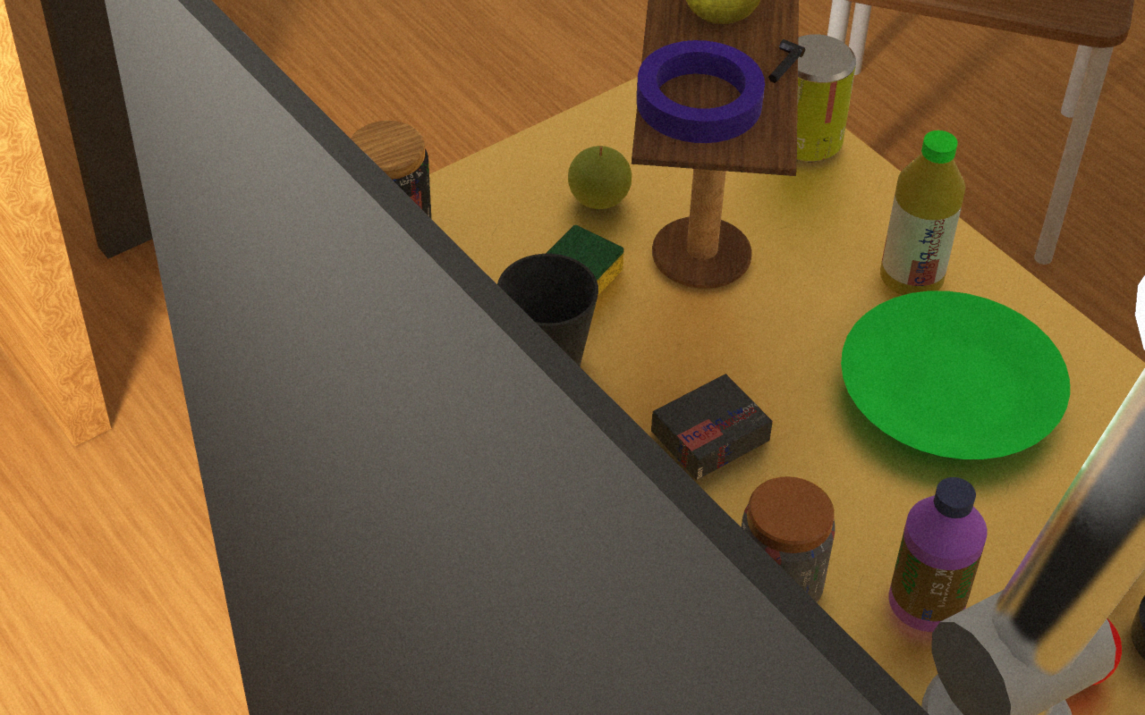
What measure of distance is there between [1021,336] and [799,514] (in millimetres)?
370

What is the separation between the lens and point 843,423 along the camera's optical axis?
65.18 inches

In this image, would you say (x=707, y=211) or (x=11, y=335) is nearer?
(x=707, y=211)

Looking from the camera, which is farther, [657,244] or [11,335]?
[11,335]

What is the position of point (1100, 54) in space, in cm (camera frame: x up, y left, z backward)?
(43.4, -75.7, -268.1)

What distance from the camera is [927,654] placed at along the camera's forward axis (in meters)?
1.492

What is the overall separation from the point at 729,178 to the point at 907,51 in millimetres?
1590

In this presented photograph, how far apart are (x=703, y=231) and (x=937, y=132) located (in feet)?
0.772

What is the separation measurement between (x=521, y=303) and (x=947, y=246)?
1.304 ft

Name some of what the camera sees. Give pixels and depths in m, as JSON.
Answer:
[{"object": "bottle", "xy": [937, 556], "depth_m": 1.435}]

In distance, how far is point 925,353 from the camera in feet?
5.607

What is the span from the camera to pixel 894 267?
1.750m

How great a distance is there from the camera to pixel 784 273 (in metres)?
1.781

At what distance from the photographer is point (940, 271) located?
1.747 m

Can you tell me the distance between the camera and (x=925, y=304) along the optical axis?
1.731 meters

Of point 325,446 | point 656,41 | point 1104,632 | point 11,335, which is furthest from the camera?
point 11,335

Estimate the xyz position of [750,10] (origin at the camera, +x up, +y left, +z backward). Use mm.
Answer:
(306, -157, -1650)

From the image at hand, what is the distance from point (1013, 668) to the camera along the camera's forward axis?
1293 mm
